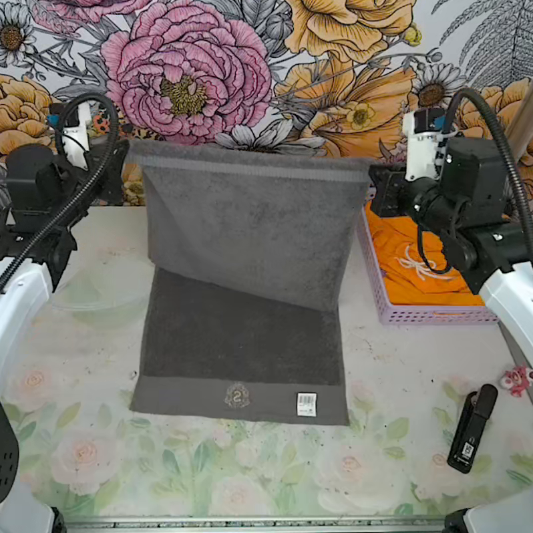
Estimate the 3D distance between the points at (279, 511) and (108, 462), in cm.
29.3
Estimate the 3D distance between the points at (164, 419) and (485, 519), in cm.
50.9
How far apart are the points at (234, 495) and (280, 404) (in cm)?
17.9
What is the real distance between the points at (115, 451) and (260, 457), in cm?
24.9
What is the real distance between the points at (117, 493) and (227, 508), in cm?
18.0
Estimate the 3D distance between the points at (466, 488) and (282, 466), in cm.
30.4
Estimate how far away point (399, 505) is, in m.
0.820
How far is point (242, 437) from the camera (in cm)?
88.3
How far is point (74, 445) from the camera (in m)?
0.872
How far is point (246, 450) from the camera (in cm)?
87.2
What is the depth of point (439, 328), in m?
1.023
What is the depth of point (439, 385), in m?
0.958
